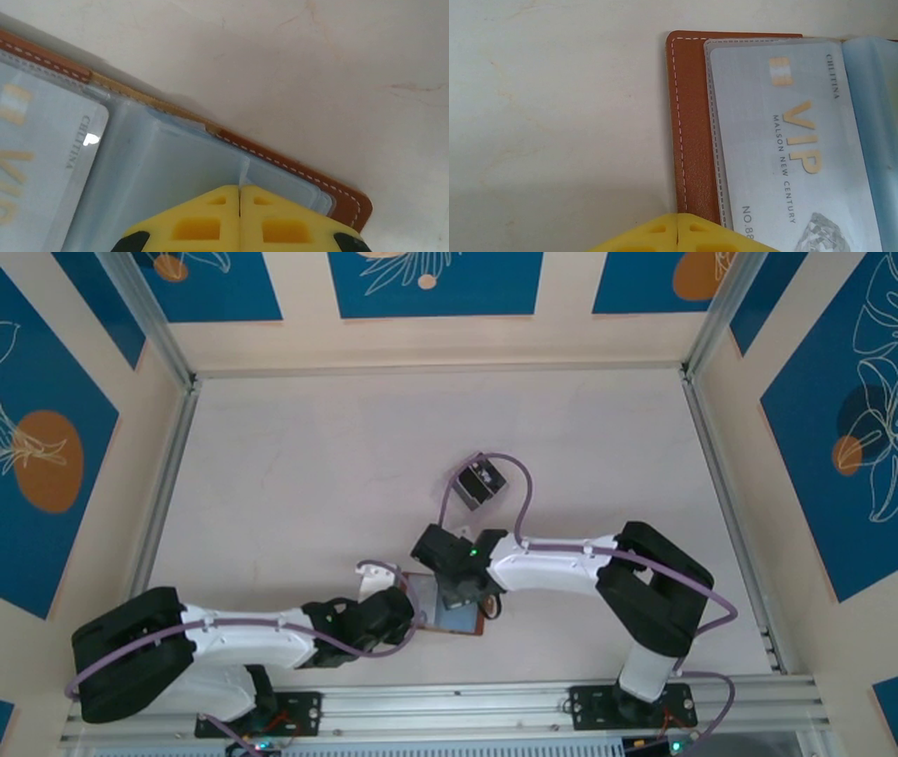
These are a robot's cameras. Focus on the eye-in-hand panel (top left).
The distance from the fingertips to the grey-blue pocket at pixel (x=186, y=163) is 2 cm.
